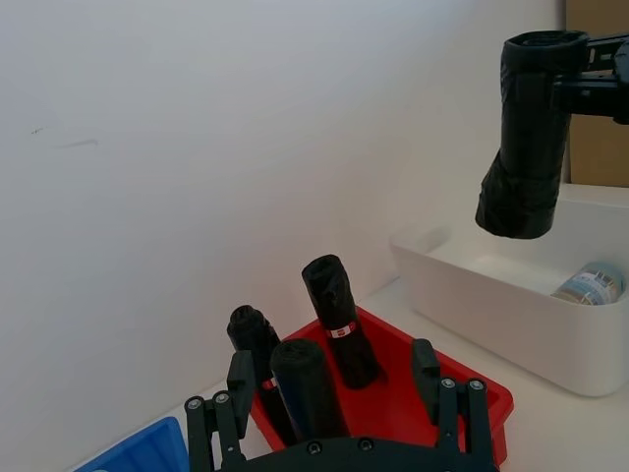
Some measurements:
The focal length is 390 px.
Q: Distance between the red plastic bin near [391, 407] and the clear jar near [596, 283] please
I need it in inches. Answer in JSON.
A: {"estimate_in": 10.5}
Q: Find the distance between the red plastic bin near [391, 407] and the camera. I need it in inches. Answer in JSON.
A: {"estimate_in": 16.2}
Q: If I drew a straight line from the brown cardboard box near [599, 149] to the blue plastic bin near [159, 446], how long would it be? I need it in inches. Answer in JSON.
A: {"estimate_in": 34.5}
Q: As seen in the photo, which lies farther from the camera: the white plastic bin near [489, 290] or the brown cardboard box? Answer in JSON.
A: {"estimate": "brown cardboard box"}
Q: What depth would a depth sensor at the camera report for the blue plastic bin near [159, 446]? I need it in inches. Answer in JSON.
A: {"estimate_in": 15.4}
